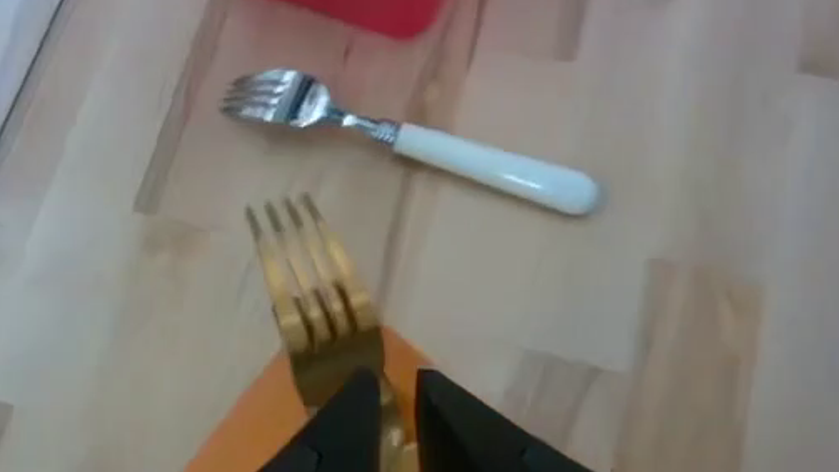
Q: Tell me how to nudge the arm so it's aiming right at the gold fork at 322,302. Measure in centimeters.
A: Left 1.7cm, then up 0.5cm
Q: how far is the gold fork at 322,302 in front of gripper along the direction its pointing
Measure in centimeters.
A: 3.7cm
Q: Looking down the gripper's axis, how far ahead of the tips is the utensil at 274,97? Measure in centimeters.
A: 15.1cm
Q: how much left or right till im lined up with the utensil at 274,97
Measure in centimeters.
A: Left 4.3cm
